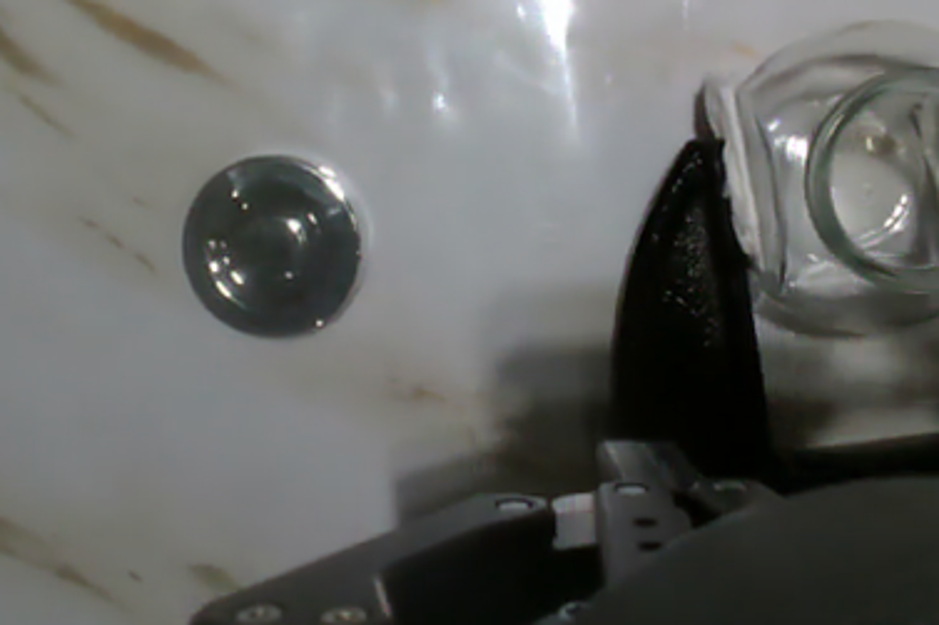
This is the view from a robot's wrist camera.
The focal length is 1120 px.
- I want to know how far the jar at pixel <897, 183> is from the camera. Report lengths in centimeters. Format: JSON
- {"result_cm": 32.9}
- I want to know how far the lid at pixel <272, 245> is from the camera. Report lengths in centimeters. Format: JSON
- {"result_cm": 34.1}
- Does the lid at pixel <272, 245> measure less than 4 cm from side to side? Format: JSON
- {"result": false}
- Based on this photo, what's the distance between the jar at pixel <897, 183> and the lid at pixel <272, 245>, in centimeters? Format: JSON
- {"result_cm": 18.5}
